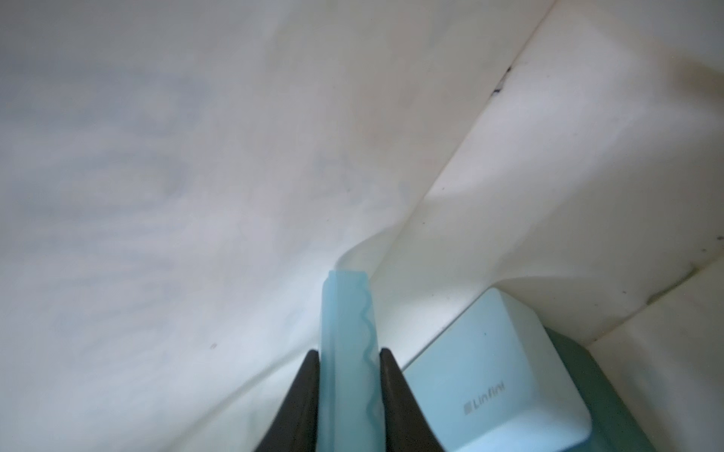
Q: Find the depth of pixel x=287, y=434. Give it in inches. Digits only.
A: 2.4
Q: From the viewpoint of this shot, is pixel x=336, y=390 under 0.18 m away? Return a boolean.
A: true
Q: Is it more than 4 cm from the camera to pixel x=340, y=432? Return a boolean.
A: true
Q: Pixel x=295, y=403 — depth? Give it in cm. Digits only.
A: 6.9
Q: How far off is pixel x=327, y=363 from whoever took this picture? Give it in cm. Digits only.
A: 7.9
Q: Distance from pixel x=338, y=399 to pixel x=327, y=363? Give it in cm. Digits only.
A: 1.0
